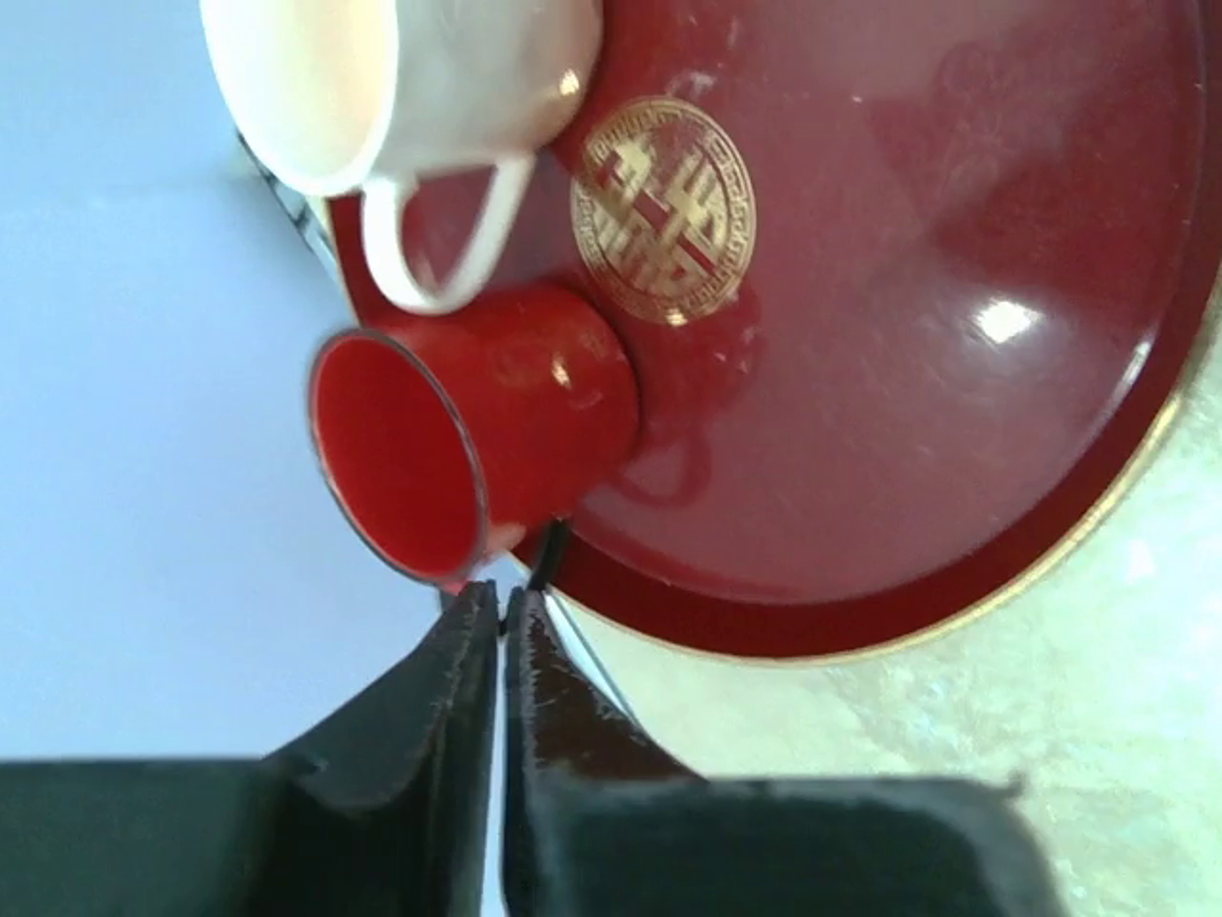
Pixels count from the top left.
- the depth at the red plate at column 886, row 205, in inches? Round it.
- 9 in
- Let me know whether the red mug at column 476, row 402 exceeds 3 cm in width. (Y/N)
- Y
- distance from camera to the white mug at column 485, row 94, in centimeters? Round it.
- 23 cm
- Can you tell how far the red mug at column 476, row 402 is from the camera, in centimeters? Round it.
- 24 cm
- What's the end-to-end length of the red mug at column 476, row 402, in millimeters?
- 115 mm
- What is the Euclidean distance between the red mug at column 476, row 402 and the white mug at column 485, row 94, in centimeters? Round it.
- 9 cm
